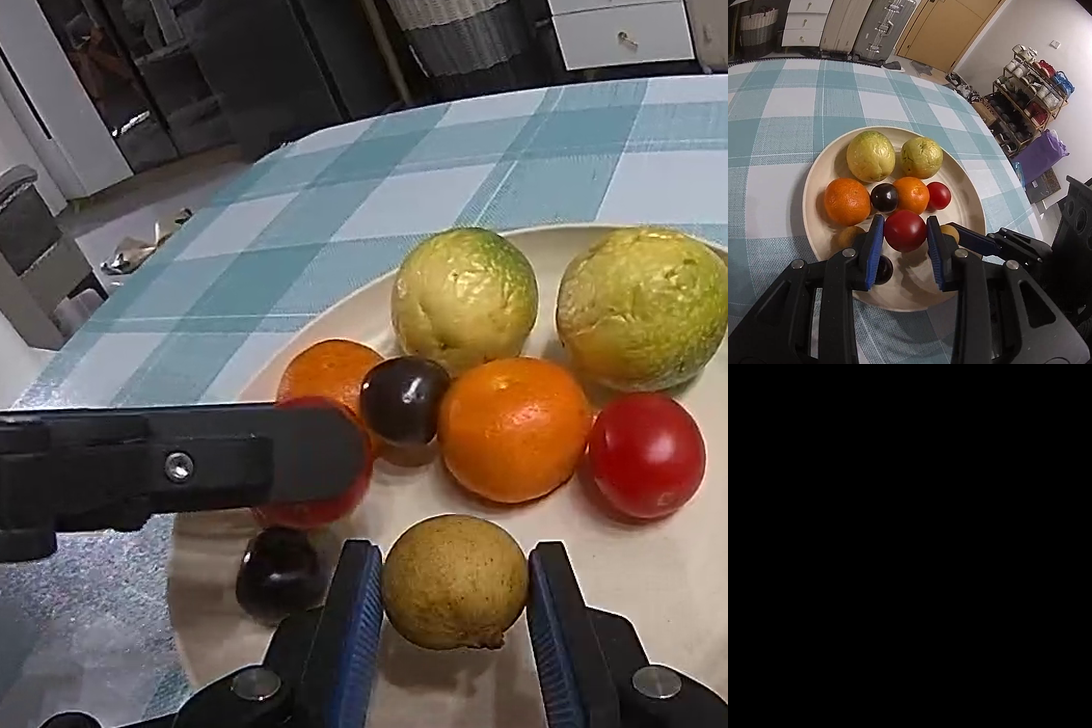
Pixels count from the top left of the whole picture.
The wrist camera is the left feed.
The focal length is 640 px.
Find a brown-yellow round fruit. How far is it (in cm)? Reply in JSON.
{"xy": [455, 580], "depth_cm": 11.2}
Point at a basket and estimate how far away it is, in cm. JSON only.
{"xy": [455, 13], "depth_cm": 141.8}
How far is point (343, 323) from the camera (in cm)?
23.8
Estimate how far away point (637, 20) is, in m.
1.293
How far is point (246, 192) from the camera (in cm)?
46.0
